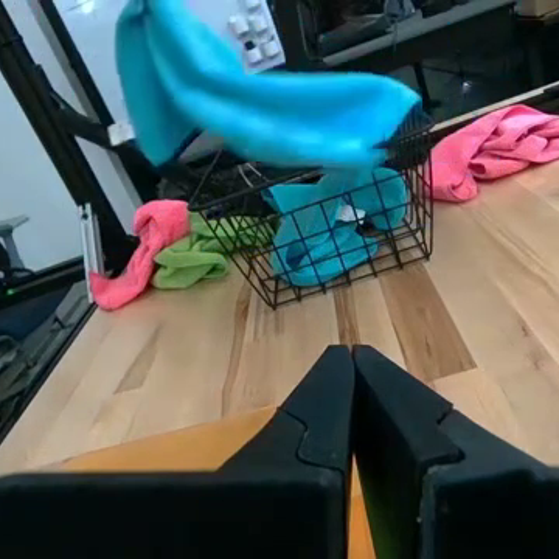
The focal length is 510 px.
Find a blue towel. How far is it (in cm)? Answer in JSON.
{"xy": [320, 246], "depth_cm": 47.7}
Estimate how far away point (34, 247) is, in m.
3.002
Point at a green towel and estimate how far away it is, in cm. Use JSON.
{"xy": [193, 261], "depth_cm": 61.0}
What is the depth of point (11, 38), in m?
0.636
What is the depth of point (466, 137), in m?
0.628
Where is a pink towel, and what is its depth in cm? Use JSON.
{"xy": [517, 137], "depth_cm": 59.5}
